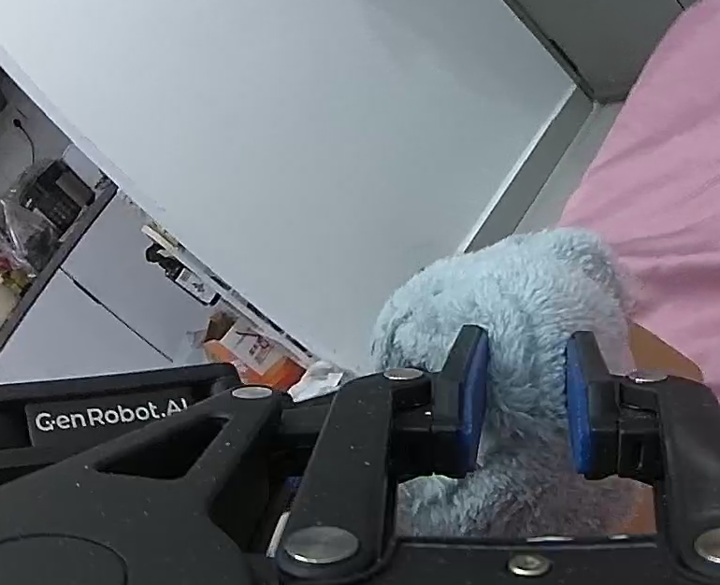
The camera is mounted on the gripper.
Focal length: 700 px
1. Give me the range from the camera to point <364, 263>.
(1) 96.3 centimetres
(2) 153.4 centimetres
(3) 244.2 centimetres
(2)
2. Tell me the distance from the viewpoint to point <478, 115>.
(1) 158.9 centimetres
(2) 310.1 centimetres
(1)
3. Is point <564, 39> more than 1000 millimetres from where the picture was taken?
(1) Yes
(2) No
(1)
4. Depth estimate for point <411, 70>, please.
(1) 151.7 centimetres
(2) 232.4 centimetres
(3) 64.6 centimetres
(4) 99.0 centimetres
(1)
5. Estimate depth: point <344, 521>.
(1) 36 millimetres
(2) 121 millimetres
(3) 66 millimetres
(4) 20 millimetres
(3)
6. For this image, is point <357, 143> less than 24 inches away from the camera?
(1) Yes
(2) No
(2)
